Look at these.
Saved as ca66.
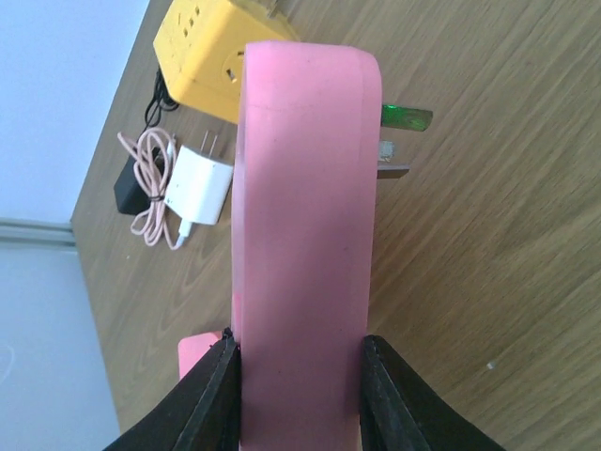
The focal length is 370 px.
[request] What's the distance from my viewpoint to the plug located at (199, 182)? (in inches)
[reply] About 9.2 inches.
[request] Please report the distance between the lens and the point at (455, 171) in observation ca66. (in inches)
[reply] About 5.7 inches.
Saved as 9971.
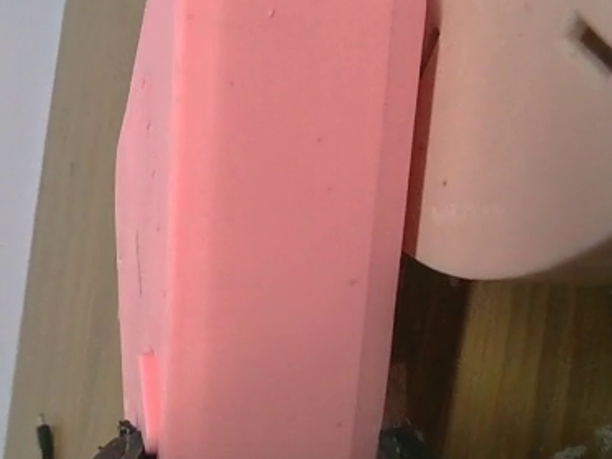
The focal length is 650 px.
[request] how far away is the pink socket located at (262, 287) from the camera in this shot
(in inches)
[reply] About 3.1 inches.
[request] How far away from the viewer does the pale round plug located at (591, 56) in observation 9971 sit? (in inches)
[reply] About 2.5 inches.
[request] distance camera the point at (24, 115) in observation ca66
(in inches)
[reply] About 16.3 inches.
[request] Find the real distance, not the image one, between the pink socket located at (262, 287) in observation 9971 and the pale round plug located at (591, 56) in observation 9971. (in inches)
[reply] About 1.7 inches.
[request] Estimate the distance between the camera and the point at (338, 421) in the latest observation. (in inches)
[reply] About 3.3 inches.
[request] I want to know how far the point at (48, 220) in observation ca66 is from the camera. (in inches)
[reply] About 20.2 inches.
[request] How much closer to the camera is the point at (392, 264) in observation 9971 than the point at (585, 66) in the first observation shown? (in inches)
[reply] 1.5 inches.
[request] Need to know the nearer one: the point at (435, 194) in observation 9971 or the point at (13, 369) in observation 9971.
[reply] The point at (435, 194) in observation 9971.
